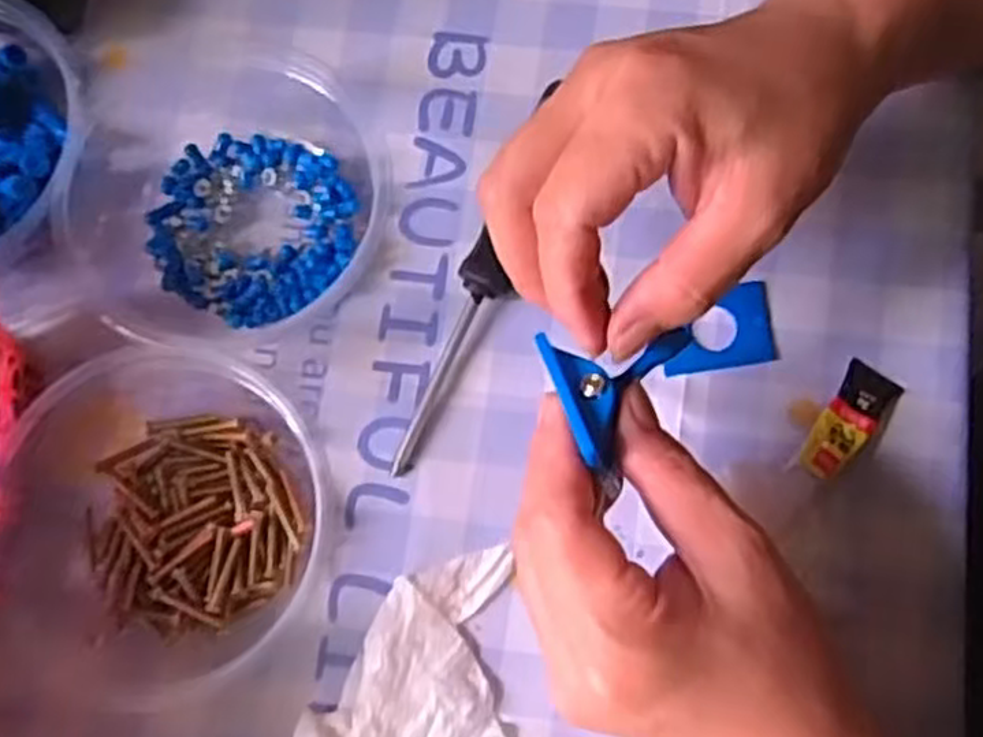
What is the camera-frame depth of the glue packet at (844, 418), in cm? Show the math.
Edges: (880, 372), (816, 478)
Actual size across the line of sight ≈ 4.4 cm
Size in the image = sqrt((880 - 816)^2 + (478 - 372)^2) = 124 px
Focal length ≈ 960 px
Depth = focal length * actual size / size in the image = 960 * 4.4 / 124 = 34.1 cm
